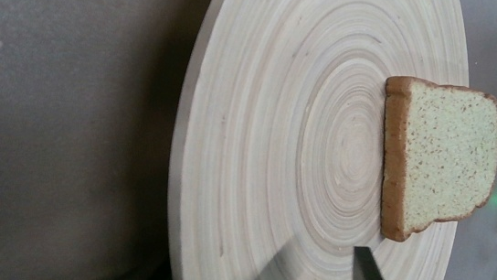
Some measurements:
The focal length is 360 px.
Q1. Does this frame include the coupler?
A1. no

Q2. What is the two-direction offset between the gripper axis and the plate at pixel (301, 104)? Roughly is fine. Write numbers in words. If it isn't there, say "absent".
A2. right by one centimetre and up by seven centimetres

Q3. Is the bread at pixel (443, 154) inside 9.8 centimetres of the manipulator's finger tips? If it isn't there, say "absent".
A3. no

